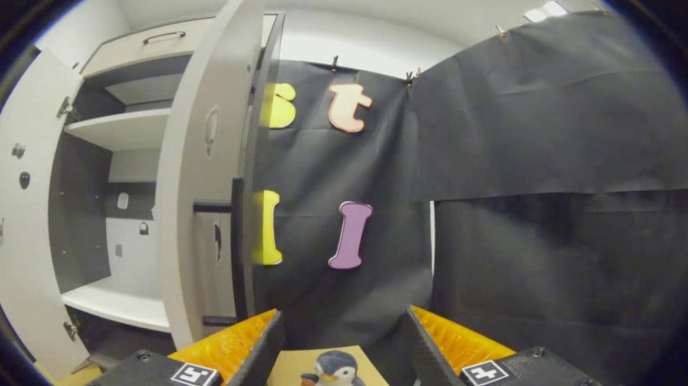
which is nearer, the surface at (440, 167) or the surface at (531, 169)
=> That's the surface at (531, 169).
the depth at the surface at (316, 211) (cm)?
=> The depth is 88.1 cm.
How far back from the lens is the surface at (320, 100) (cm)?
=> That's 95.9 cm.
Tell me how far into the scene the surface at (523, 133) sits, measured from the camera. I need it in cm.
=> Somewhere near 53.9 cm.
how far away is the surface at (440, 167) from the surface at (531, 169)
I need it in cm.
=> I get 35.9 cm.
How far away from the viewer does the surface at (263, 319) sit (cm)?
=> About 12.4 cm from the camera.
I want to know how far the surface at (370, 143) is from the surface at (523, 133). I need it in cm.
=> approx 58.2 cm
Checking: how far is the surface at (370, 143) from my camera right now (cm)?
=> 96.9 cm or so.
